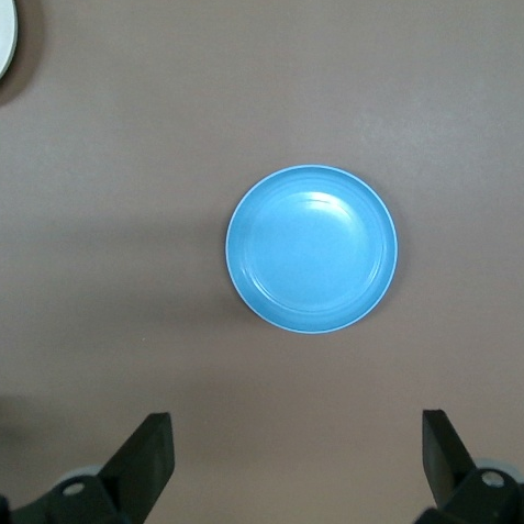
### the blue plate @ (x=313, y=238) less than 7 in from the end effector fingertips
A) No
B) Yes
A)

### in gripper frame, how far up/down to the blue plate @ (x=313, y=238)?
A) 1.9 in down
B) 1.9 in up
B)

